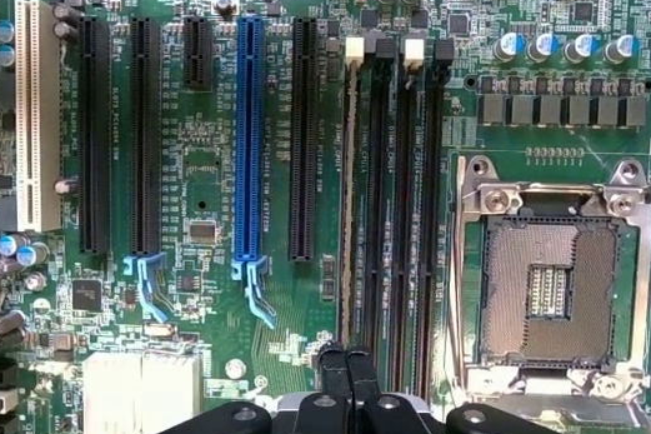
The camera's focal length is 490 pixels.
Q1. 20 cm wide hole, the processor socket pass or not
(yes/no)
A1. yes

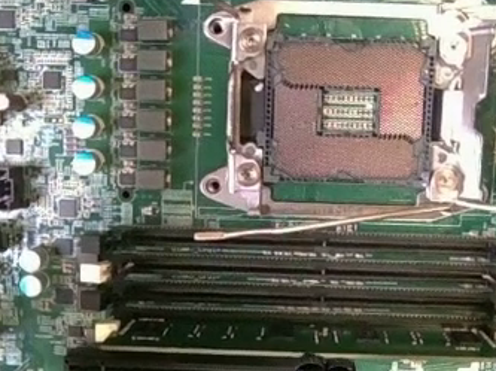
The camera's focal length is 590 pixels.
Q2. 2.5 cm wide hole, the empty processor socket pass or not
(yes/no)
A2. no

